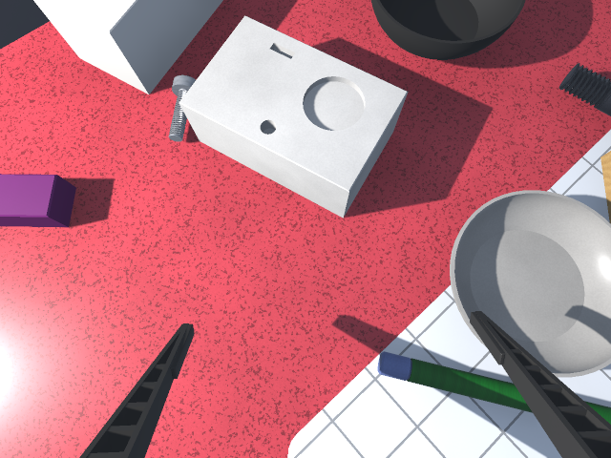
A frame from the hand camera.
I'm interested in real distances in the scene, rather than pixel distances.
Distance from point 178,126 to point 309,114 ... 7.8 cm
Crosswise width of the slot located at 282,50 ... 0.4 cm
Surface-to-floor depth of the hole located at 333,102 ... 0.4 cm
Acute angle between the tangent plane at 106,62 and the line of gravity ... 0 degrees
